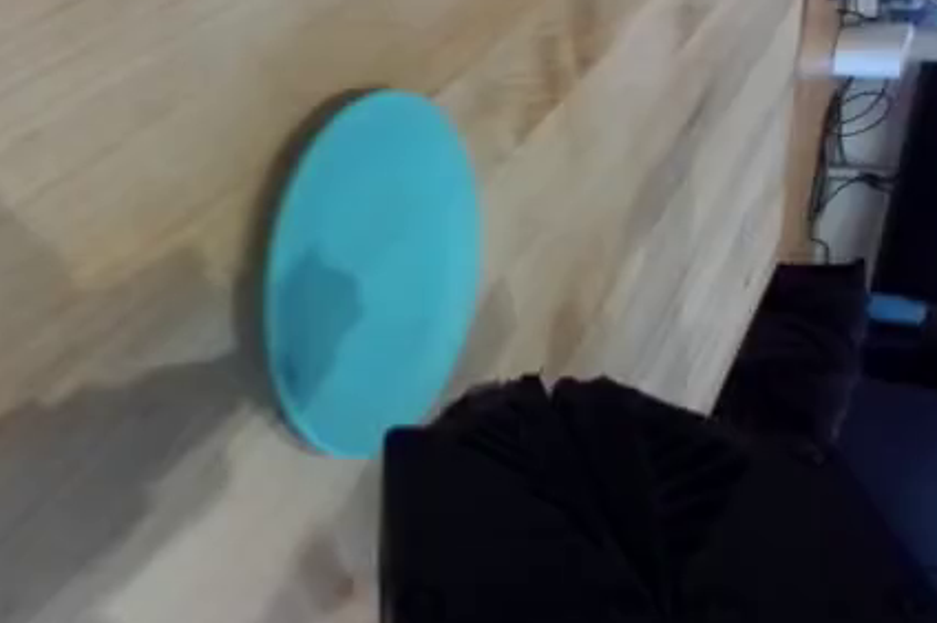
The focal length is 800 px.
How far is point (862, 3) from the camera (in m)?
1.950
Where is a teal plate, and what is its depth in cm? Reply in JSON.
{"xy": [376, 239], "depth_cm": 24.9}
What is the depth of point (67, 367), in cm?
17.1
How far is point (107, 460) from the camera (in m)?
0.184
